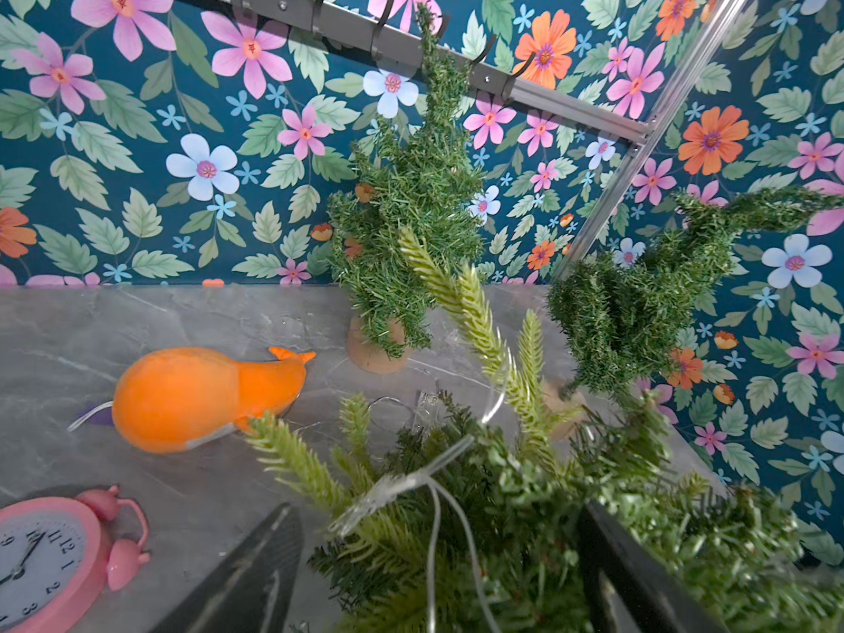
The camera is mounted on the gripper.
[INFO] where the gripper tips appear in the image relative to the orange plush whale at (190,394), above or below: below
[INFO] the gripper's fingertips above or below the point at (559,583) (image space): above
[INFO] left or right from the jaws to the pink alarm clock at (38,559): left
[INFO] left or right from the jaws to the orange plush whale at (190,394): left
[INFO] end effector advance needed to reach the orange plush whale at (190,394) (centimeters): 23.4
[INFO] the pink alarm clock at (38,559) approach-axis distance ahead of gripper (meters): 0.113
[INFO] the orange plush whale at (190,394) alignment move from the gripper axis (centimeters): left by 26.5, down by 14.3
